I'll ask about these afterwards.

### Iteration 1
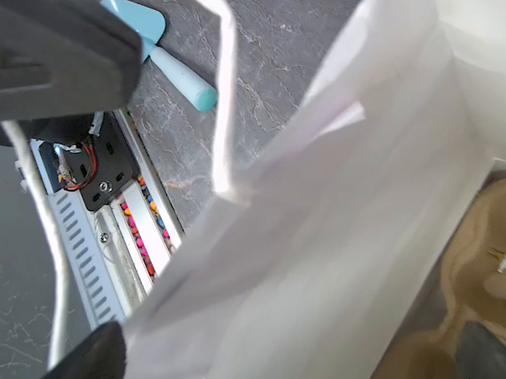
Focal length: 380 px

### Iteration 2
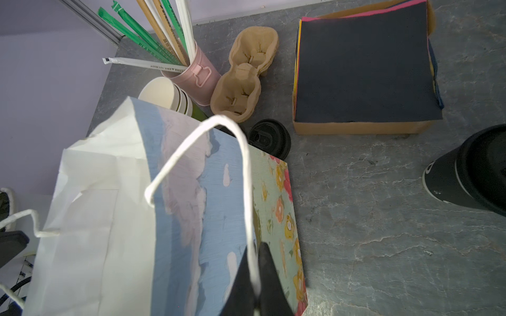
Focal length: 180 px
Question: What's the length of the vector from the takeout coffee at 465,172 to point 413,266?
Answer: The actual distance between the takeout coffee at 465,172 and point 413,266 is close to 0.157 m.

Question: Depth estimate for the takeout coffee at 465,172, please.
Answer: The camera depth at the takeout coffee at 465,172 is 0.186 m.

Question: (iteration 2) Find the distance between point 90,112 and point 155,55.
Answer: As the crow flies, point 90,112 to point 155,55 is 0.518 m.

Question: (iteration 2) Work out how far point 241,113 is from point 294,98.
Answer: The actual distance between point 241,113 and point 294,98 is close to 0.128 m.

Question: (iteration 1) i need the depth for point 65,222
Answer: In camera coordinates, point 65,222 has a depth of 0.468 m.

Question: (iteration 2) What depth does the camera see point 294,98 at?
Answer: The estimated depth of point 294,98 from the camera is 0.329 m.

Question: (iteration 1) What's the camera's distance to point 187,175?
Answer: The image puts point 187,175 at a depth of 0.409 m.

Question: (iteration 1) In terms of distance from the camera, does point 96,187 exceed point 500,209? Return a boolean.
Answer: true

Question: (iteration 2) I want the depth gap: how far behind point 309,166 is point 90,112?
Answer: Along the optical axis, point 90,112 is offset behind point 309,166 by 0.329 m.

